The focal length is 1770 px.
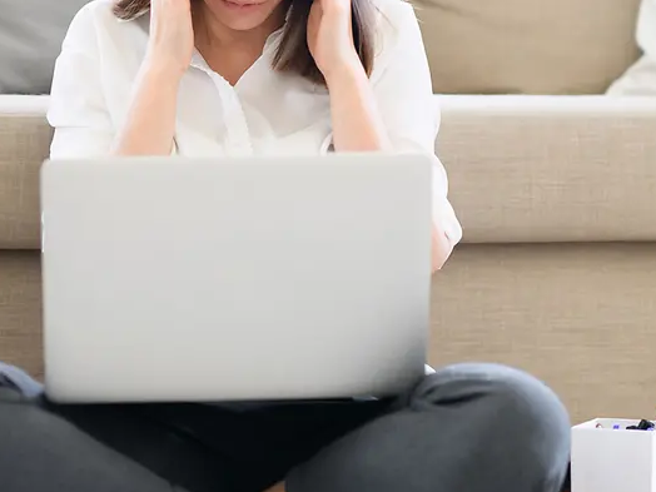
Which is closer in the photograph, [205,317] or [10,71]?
[205,317]

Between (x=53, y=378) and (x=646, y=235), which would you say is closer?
(x=53, y=378)

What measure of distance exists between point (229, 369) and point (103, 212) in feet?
0.54

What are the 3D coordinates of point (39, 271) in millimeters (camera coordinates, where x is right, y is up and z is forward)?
(-329, -29, 2006)

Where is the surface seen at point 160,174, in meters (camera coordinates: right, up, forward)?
(-0.13, 0.06, 1.39)

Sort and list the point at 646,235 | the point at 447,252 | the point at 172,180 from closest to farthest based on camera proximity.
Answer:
1. the point at 172,180
2. the point at 447,252
3. the point at 646,235

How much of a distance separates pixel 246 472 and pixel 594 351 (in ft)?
1.94

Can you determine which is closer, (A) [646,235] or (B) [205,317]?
(B) [205,317]

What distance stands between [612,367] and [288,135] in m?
0.54

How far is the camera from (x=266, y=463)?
168 centimetres

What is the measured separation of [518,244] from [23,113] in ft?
1.98

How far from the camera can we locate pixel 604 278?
2119 millimetres

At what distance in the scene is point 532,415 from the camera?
59.9 inches

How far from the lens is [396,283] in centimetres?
144

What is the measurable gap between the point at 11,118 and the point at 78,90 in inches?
7.5

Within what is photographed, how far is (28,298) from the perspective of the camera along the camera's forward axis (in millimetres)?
2002

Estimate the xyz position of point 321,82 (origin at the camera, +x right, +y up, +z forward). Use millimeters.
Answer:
(-7, 170, 1834)

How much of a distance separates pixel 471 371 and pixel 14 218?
25.1 inches

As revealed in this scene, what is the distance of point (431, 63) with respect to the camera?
2.71 m

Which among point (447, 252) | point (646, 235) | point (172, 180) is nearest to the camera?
point (172, 180)

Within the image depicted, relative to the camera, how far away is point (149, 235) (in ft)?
4.59

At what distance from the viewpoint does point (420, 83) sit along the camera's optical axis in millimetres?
1832

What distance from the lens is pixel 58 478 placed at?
4.87ft
